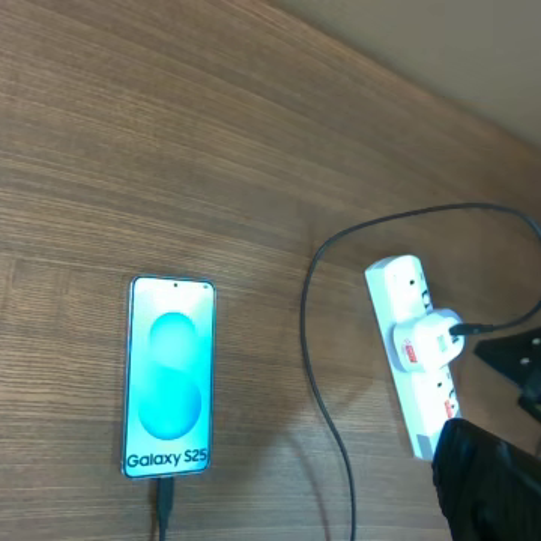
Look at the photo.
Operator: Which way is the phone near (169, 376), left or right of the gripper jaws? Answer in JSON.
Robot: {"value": "left"}
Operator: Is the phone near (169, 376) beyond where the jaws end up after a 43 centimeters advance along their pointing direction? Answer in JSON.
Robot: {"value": false}
